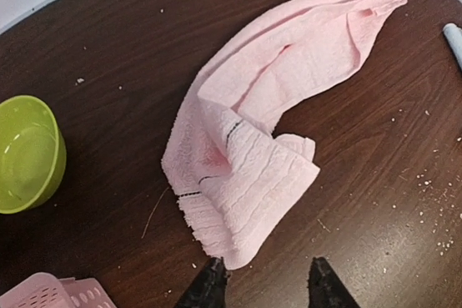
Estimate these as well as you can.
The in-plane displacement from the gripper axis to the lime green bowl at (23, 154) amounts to 25.5 centimetres left and 3.2 centimetres down.
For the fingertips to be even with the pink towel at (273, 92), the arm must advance 21.7 centimetres.
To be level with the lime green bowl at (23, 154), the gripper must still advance 12.1 centimetres.
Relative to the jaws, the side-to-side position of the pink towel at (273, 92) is 0.7 centimetres right.
